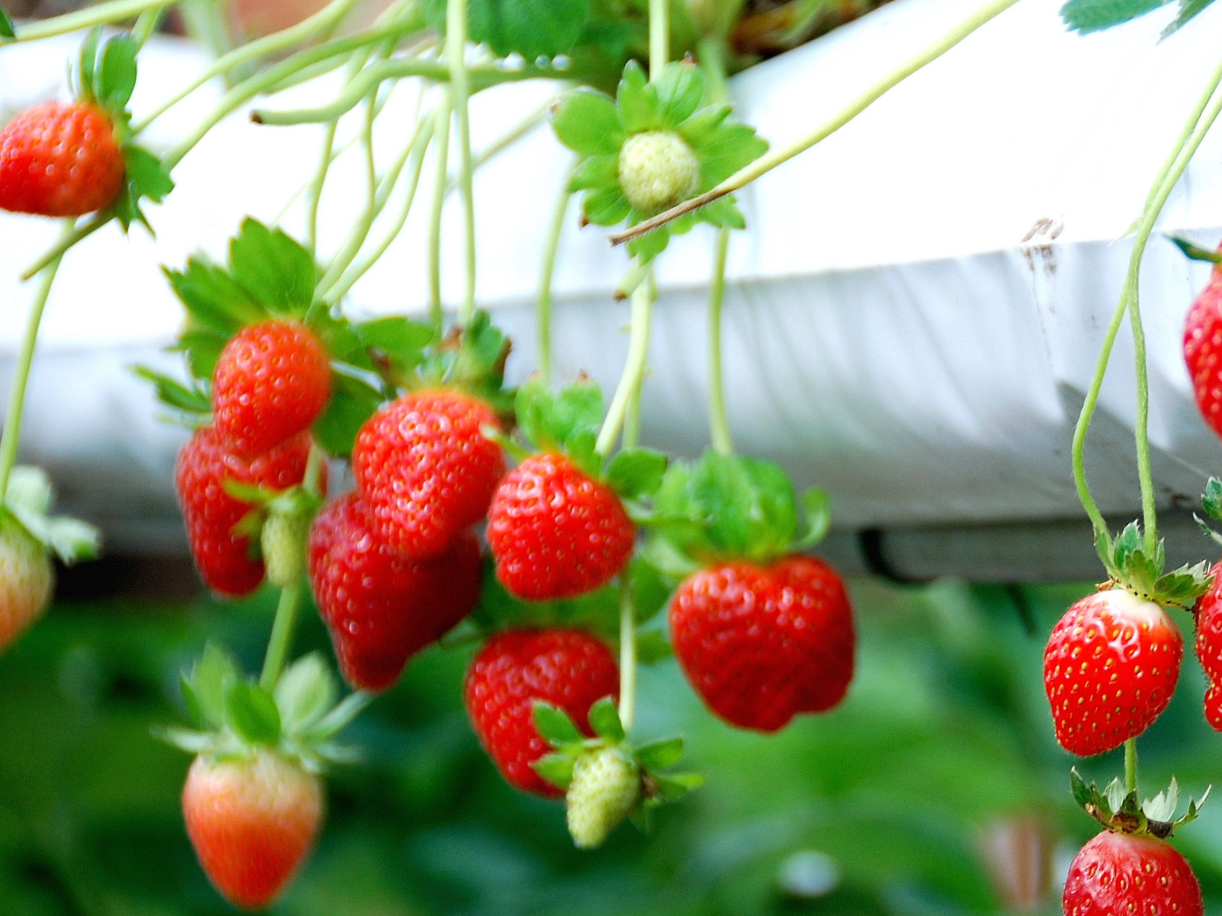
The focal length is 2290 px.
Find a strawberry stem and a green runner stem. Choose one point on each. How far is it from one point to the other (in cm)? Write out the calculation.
Strawberry stem: at (1140, 243), depth ~ 40.4 cm
Green runner stem: at (718, 349), depth ~ 51.4 cm
Offset in the image plane ~ 8.2 cm
Depth offset = 51.4 - 40.4 = 11.0 cm
Distance = sqrt(offset in the image plane**2 + depth offset**2) = sqrt(8.2**2 + 11.0**2) = 13.7 cm
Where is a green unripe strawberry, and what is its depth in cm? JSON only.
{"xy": [600, 794], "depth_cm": 45.9}
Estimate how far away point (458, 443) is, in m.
0.475
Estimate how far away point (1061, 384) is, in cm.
49.2
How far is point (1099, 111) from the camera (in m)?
0.481
